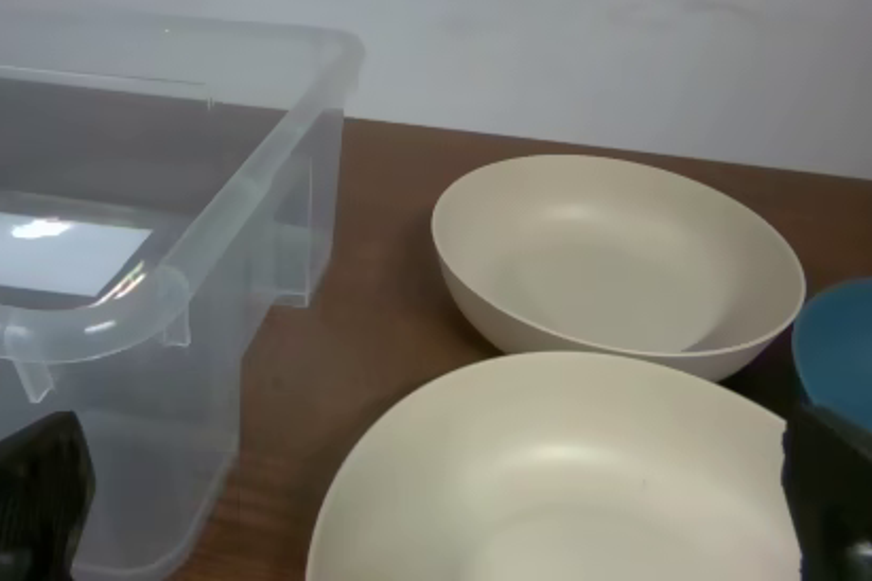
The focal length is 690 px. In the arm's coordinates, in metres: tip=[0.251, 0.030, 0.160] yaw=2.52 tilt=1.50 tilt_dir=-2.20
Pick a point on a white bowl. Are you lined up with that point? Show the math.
White bowl: pixel (607, 259)
Spot straight below the gripper: below the image
Gap right in the image ≈ 0.131 m
Gap up in the image ≈ 0.309 m
Image right, in the arm's axes = (cos(yaw), sin(yaw)) = (cos(2.52), sin(2.52)) = (-0.813, 0.582)
Image up, in the arm's axes = (-sin(yaw), cos(yaw)) = (-0.582, -0.813)
Move = gap right * image right + gap up * image up = 0.131 * (-0.813, 0.582) + 0.309 * (-0.582, -0.813) = (-0.286, -0.175) m
Goal = tip + move = (0.251, 0.030) + (-0.286, -0.175) = (-0.035, -0.145) m
Length of the move = sqrt((-0.286)^2 + (-0.175)^2) = 0.335 m
Lined up (within 0.02 m)? 0.335 >= 0.02, so no
